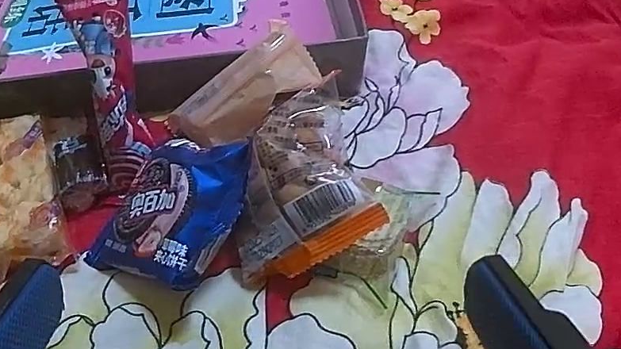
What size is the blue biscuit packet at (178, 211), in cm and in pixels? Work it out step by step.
True span ~ 6.1 cm
Endpoints: (138, 275), (222, 145)
Span in the image = sqrt((222 - 138)**2 + (275 - 145)**2) = 155 px
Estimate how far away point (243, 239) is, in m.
0.193
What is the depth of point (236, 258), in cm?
20.0
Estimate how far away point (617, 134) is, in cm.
23.3
